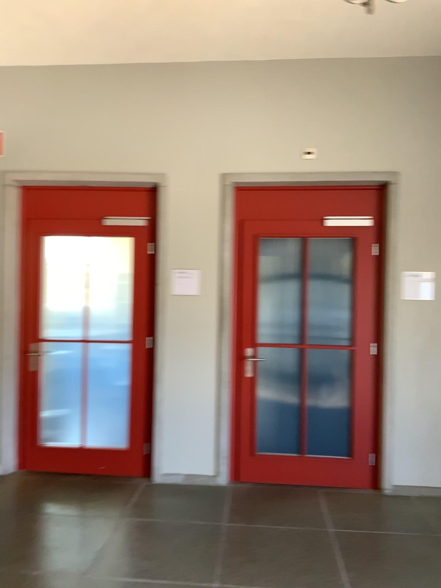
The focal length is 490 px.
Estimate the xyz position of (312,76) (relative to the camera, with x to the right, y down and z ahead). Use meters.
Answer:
(0.73, -1.67, 3.88)

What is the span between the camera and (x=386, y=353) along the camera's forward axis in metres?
3.82

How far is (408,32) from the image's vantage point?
3402 millimetres

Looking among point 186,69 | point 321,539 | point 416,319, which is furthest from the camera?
point 186,69

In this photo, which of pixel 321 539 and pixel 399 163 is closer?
pixel 321 539

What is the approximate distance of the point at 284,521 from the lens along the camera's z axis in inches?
128

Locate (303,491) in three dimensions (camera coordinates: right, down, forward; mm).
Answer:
(638, 1556, 3754)

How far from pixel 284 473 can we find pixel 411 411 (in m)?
1.09

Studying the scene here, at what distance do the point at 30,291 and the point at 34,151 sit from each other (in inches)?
45.7

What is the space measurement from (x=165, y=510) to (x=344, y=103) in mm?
3301

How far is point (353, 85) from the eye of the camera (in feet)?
12.6

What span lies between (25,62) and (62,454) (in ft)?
10.8

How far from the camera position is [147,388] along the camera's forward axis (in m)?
4.05

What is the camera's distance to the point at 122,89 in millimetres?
4023

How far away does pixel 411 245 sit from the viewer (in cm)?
375

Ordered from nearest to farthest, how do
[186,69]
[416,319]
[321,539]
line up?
[321,539], [416,319], [186,69]

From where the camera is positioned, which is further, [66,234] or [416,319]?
[66,234]

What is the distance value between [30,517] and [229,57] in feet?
12.0

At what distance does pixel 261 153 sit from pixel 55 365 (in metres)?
2.43

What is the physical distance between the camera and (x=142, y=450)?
4.05m

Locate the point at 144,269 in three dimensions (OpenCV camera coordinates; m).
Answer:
(-0.62, -0.16, 4.06)

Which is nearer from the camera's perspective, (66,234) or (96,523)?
(96,523)

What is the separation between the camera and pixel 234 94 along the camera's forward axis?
12.9 feet
